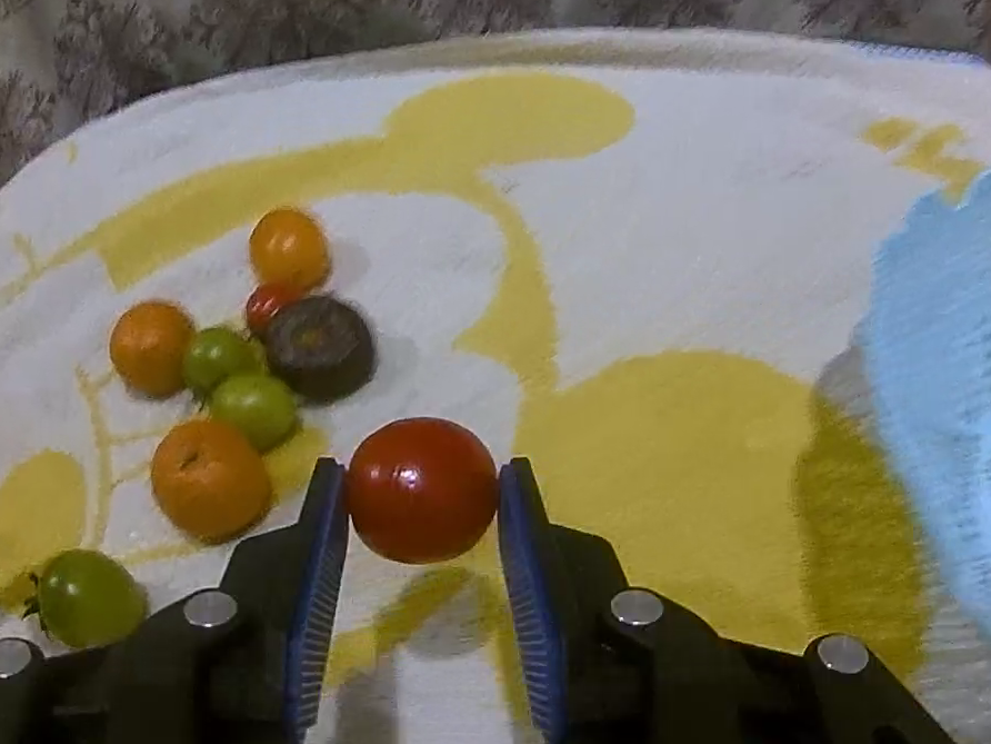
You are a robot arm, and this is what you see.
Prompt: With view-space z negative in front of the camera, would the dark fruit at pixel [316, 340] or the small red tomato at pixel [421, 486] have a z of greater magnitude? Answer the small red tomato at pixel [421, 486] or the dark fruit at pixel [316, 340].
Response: the dark fruit

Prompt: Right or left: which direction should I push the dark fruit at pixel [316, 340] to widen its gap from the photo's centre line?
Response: left

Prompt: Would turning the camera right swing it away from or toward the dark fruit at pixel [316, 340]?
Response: away from

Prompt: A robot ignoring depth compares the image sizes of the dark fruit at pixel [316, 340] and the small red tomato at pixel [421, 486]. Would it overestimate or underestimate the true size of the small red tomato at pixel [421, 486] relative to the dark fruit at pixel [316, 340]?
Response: overestimate

